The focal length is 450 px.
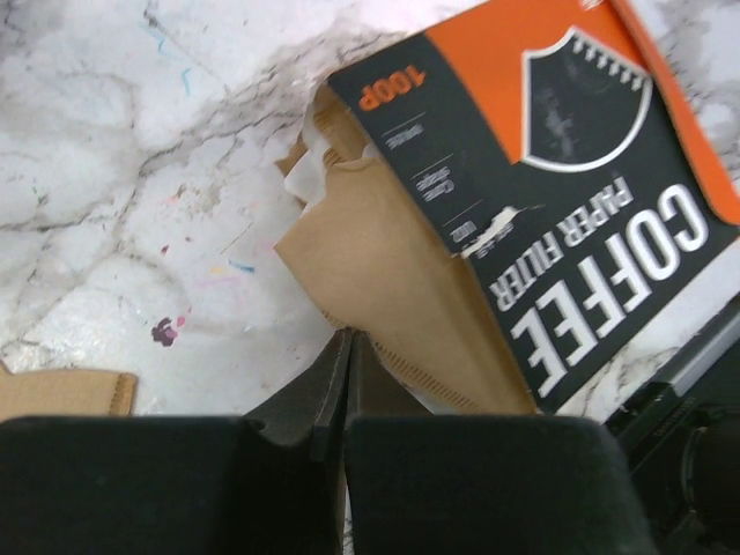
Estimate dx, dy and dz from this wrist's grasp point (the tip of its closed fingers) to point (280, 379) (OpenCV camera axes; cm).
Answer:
(-2.9, 1.8, 2.3)

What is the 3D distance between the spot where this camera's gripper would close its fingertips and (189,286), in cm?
6.6

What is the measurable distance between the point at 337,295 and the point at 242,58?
11.3 centimetres

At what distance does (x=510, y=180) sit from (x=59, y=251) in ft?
0.51

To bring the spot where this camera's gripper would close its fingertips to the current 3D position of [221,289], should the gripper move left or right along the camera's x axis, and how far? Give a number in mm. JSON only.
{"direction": "left", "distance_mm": 50}

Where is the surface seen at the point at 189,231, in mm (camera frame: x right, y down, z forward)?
(-69, -19, 169)

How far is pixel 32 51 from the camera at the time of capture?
0.16 m

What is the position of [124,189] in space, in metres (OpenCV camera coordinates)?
(-0.091, -0.034, 0.164)

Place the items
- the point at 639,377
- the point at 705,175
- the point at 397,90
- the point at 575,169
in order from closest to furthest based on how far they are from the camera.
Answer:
the point at 397,90 → the point at 575,169 → the point at 705,175 → the point at 639,377

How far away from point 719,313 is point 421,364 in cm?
21.1

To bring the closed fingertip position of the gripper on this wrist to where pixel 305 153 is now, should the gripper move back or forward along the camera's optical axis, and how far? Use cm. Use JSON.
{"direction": "forward", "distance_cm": 2.8}

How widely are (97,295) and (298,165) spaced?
0.275ft

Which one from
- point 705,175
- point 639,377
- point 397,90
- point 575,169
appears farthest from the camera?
point 639,377

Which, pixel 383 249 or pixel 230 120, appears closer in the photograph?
pixel 383 249

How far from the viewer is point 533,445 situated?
3.2cm

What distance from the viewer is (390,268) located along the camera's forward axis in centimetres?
14.4

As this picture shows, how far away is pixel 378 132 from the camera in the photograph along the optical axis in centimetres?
13.7

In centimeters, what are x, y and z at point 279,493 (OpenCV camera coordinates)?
(-1.0, 2.3, 4.9)

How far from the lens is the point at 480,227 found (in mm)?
143

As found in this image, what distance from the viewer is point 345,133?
0.506 feet

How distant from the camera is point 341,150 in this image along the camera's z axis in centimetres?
15.5

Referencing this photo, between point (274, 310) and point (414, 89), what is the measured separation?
0.308 feet

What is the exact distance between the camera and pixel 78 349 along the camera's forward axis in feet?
0.50

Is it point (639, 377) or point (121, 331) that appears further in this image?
point (639, 377)

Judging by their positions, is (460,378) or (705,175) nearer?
(460,378)

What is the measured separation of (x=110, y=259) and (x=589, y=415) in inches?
8.53

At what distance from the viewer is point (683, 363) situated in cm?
24.1
